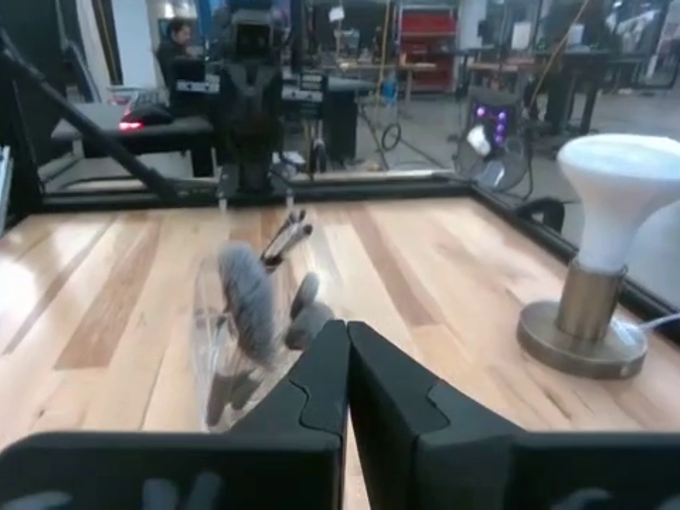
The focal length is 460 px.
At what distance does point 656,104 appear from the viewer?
4747 millimetres

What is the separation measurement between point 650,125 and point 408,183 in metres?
4.99

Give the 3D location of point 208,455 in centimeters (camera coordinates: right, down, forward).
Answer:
(-1.0, 1.6, 3.5)

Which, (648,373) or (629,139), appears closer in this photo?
(629,139)

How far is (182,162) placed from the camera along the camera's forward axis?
1.08m

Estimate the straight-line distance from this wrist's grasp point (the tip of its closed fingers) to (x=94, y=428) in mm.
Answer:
278

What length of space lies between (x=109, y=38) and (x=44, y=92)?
172.64 inches

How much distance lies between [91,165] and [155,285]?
2.205 feet

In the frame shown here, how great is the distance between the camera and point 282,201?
0.73m

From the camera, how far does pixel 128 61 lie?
429.8 cm

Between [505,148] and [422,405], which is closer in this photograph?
[422,405]

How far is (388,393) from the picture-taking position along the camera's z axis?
7.1 centimetres

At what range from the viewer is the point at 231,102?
1.637 ft

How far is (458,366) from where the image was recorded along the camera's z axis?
0.39 metres

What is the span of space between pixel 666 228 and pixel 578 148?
127.48 inches

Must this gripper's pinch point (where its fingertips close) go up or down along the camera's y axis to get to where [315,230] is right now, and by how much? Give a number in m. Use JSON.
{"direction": "up", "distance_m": 0.054}

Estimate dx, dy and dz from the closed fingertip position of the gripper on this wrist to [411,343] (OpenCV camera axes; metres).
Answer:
(0.061, 0.059, 0.302)

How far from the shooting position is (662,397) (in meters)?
0.36

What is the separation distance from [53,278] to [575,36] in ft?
15.95

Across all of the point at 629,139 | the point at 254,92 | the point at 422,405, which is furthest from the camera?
the point at 254,92

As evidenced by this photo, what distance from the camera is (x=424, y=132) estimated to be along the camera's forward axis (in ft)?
14.85

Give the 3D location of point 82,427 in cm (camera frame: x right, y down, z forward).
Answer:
(-17.9, 12.0, 30.4)

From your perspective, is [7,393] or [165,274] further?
[165,274]

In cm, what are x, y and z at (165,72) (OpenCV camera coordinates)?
(-20.2, -20.9, 51.3)

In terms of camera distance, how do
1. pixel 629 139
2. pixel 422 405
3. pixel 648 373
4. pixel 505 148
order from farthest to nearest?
pixel 505 148
pixel 648 373
pixel 629 139
pixel 422 405

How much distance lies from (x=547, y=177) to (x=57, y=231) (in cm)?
367.1

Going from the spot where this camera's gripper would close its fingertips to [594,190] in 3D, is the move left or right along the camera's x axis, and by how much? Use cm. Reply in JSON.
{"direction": "right", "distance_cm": 17.7}
